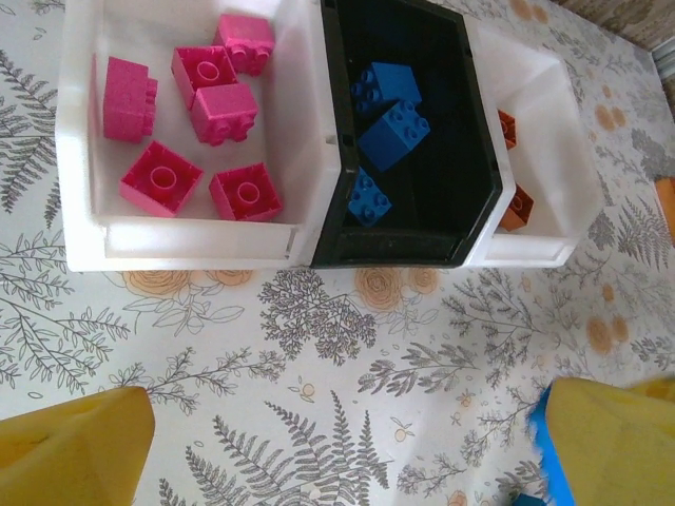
Relative to where the hand is now, is the pink bricks seen at 159,179 left or right?
The pink bricks seen at 159,179? left.
For the black tray seen at 480,201, what's the left/right correction for the gripper?
8.9 cm to the right.
Am I supposed to move up or down in my camera frame to point at the pink bricks seen at 159,179?
Nudge it up.
how much further does the gripper need to advance to be level with the black tray seen at 480,201
Something like 19.0 cm.
